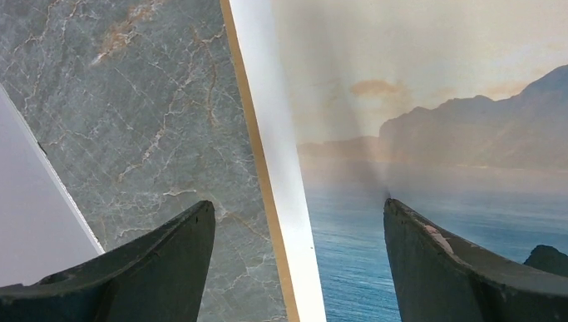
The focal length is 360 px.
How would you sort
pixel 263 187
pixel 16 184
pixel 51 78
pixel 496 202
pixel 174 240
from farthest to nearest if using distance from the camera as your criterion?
pixel 16 184 → pixel 51 78 → pixel 263 187 → pixel 496 202 → pixel 174 240

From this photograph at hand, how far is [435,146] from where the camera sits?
0.13m

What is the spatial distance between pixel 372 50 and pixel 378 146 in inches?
1.46

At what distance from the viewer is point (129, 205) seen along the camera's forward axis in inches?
8.99

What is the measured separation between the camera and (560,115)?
0.363ft

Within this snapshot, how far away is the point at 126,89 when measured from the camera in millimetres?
188

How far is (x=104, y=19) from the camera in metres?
0.17

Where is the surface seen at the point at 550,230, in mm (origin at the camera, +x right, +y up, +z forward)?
(98, -26, 126)

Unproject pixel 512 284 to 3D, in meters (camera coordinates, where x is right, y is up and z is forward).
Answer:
(0.041, -0.022, 0.062)

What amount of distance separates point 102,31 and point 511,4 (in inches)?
6.83

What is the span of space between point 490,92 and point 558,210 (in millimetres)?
50

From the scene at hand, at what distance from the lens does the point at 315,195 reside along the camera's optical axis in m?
0.16

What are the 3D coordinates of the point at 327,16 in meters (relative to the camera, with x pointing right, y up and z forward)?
(0.016, 0.052, 0.130)

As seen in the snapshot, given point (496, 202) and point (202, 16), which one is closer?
point (496, 202)

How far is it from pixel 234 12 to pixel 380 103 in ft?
0.22

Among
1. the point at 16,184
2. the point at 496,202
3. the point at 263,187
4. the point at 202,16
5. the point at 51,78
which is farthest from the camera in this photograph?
the point at 16,184

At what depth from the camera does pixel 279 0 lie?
0.442 ft

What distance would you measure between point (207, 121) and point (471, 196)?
0.12 metres

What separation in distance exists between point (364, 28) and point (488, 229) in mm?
90

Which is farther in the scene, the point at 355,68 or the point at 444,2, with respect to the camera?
the point at 355,68

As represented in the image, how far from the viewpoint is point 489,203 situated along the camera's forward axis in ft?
0.43

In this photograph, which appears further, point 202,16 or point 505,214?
point 202,16

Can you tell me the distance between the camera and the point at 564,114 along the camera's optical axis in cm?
11.0
